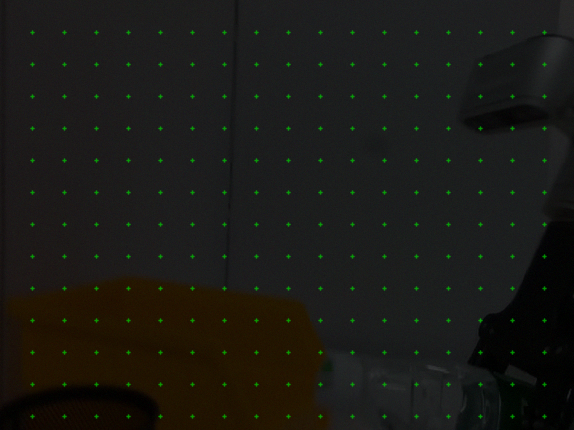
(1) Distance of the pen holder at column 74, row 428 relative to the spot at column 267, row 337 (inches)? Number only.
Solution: 8.3
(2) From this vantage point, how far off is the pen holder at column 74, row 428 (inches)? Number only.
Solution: 14.8
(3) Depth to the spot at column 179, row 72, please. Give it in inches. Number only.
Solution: 29.5
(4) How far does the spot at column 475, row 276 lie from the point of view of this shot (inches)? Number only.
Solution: 31.8
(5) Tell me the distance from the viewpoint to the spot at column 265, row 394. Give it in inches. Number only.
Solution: 21.9
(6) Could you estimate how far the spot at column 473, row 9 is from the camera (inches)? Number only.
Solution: 30.9
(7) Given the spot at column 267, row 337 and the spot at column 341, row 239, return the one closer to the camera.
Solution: spot at column 267, row 337
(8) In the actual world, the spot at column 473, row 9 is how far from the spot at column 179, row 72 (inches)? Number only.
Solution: 13.8
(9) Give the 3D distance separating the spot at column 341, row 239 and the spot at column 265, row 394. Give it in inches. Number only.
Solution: 13.0
